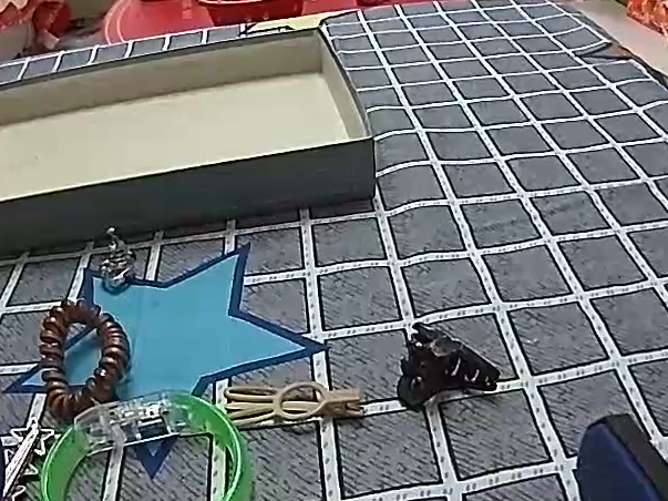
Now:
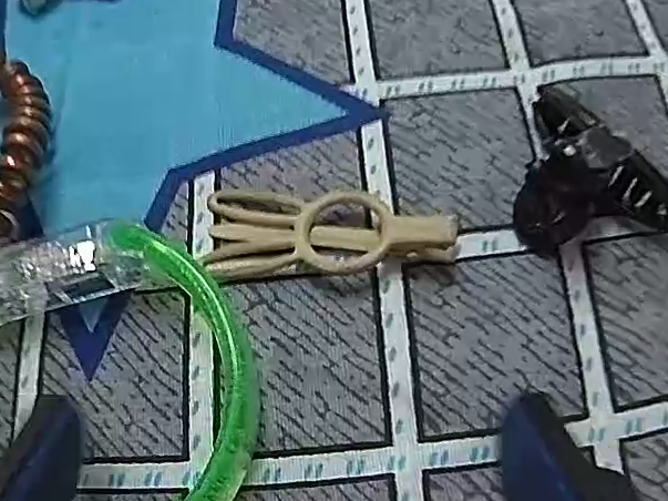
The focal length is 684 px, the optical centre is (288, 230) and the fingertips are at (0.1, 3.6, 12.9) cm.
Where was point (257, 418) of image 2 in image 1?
[250, 493]
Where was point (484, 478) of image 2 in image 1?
out of view
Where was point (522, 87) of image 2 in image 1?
[407, 328]
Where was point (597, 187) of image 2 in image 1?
[441, 368]
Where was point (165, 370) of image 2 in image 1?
[197, 473]
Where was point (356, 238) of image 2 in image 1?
[307, 405]
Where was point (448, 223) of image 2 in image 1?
[357, 392]
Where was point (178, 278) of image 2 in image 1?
[208, 419]
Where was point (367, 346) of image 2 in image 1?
[312, 457]
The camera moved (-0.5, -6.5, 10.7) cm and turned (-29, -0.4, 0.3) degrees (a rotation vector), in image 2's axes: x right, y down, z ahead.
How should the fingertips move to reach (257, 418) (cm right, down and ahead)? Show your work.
Same point in image 1: (250, 493)
Lens distortion: large, but it has little effect on this depth
Without the rotation = (250, 493) rotated by (29, 0.4, -0.3) degrees = (257, 134)
Disparity in y = 134 − 418 = -284 px
Pixels from centre = 134 − 230 = -96 px
Depth = (focal length × move down − pixels from centre × move ahead) ÷ disparity = (684 × (-6.5) − (-96) × 10.7) ÷ (-284) = (-4446 − (-1027.2)) ÷ (-284) = -3418.8 ÷ (-284) = 12.0 cm
Right of the camera = (x − centre x) × depth ÷ focal length = (257 − 288) × 12.0 ÷ 684 = -0.5 cm
Down from the camera = (y − centre y) × depth ÷ focal length = (418 − 230) × 12.0 ÷ 684 = 3.3 cm
From the fingertips = (right, down, depth) − fingertips = (-0.5, 3.3, 12.0) − (0.1, 3.6, 12.9) = (-0.6, -0.3, -0.9) cm
Would the fingertips close on that exact spot? yes
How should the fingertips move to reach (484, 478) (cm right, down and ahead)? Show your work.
Same point in image 1: out of view, so can't triangulate
Depth by eye ≈ 11.7 cm
Right of the camera ≈ 3.6 cm
Down from the camera ≈ 4.6 cm
From the fingertips = (right, down, depth) − fingertips = (3.6, 4.6, 11.7) − (0.1, 3.6, 12.9) = (3.5, 1.0, -1.2) cm
Would the fingertips close on that exact spot? maybe
